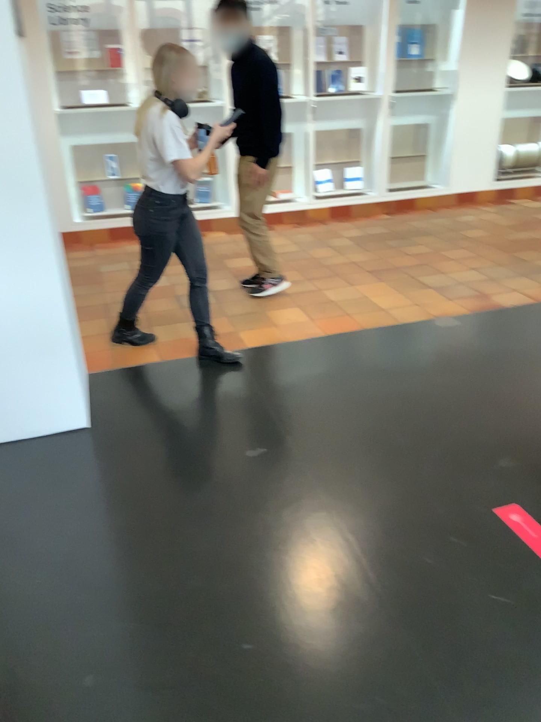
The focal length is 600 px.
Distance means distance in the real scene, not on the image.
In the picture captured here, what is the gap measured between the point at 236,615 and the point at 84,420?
130 centimetres

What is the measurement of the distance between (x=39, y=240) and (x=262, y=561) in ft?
4.80

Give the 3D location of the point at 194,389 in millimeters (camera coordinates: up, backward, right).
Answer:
(-183, -3029, -379)

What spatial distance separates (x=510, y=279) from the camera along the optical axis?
4344 millimetres

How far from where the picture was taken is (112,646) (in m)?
1.69

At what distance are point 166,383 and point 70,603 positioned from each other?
4.62 feet

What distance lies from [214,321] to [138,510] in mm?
1797

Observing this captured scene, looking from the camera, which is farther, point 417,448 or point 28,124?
point 417,448

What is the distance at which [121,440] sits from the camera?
2.62m

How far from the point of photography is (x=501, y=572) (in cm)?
189

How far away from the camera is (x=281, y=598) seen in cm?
182

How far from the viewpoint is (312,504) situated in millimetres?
2215

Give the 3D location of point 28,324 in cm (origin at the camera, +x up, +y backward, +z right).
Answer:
(12, -246, -99)

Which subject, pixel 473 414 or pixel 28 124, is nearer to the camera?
pixel 28 124

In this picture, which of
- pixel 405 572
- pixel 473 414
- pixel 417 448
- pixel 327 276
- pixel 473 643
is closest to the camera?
pixel 473 643

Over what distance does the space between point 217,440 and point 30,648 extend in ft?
3.65

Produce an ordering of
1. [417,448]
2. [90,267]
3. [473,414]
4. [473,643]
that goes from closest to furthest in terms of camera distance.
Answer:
[473,643] → [417,448] → [473,414] → [90,267]

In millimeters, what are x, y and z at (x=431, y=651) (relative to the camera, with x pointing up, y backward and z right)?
(-819, -1643, 444)

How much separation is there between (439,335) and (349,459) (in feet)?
4.48

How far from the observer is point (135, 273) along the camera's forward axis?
3.31 meters

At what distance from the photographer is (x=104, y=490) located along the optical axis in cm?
232

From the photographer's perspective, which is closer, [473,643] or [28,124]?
[473,643]

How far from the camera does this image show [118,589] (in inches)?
73.6
